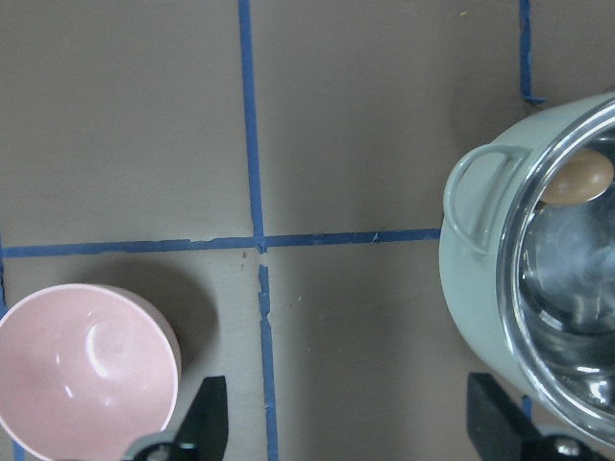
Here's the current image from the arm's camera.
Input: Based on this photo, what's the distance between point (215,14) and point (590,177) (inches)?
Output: 12.9 inches
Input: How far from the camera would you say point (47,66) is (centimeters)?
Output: 38.7 centimeters
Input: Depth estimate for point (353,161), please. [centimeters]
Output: 39.5 centimeters
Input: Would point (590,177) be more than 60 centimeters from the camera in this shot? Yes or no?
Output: no
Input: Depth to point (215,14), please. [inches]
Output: 15.1 inches
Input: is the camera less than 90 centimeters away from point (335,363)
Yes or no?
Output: yes
